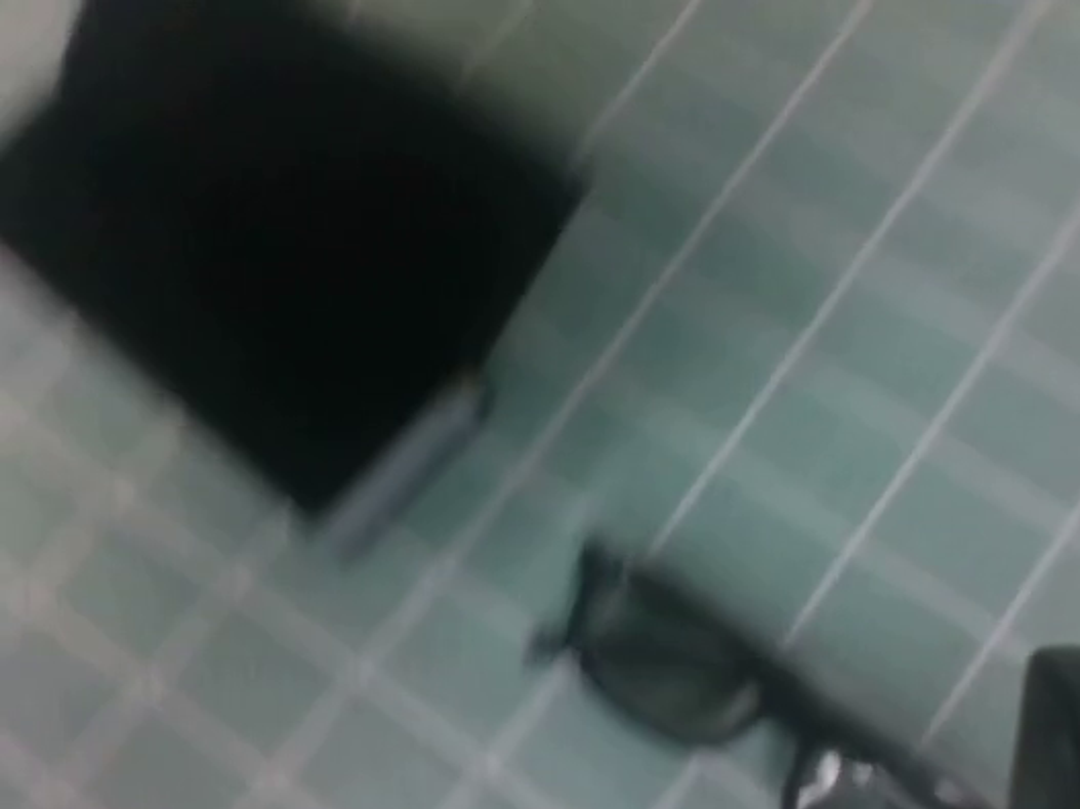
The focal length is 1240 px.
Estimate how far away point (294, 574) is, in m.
0.384
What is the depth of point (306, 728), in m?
0.372
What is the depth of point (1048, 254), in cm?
40.6
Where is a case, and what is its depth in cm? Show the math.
Location: (289, 246)
Endpoints: (50, 99), (484, 368)
Span in the image = sqrt((484 - 50)**2 + (368 - 99)**2) = 511 px
Real span ~ 16.2 cm
Depth = focal length * real span / span in the image = 1240 * 16.2 / 511 = 39.3 cm
